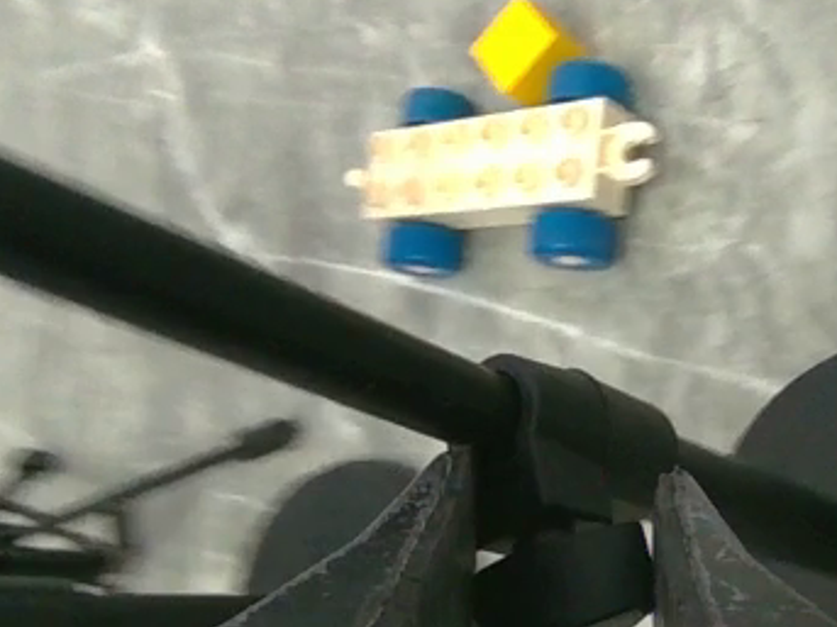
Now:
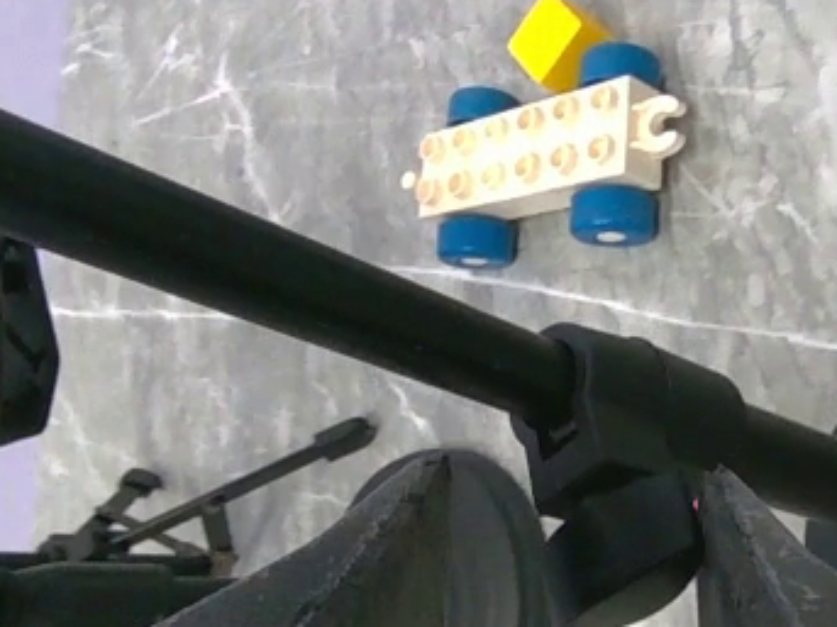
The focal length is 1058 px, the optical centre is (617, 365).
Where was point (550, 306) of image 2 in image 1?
[496, 322]
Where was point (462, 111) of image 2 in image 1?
[419, 111]
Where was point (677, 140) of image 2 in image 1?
[648, 169]
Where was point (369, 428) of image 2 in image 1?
[293, 430]
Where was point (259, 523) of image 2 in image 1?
[162, 519]
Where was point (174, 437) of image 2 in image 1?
[71, 417]
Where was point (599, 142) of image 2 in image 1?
[567, 164]
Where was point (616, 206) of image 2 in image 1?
[578, 229]
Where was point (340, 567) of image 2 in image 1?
on the gripper
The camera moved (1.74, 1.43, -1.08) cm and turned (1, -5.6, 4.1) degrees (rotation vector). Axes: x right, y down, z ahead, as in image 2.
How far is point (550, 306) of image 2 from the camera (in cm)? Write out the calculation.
Match in image 1: (496, 322)
Lens distortion: small
Corrected for the turn = (496, 322) rotated by (-1, 5.6, -4.1) degrees = (598, 346)
Disparity in x = 598 - 550 = 48 px
Pixels from centre = 598 - 617 = -19 px
Depth = (focal length × move right - pixels from centre × move ahead) / disparity = (1058 × 1.74 - (-19) × (-1.08)) / 48 = (1840.92 - 20.52) / 48 = 1820.4 / 48 = 37.9 cm
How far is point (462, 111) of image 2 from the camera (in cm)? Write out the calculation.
Match in image 1: (419, 111)
Lens distortion: small
Corrected for the turn = (419, 111) rotated by (-1, 5.6, -4.1) degrees = (508, 145)
Disparity in x = 508 - 462 = 46 px
Pixels from centre = 508 - 617 = -109 px
Depth = (focal length × move right - pixels from centre × move ahead) / disparity = (1058 × 1.74 - (-109) × (-1.08)) / 46 = (1840.92 - 117.72) / 46 = 1723.2 / 46 = 37.5 cm
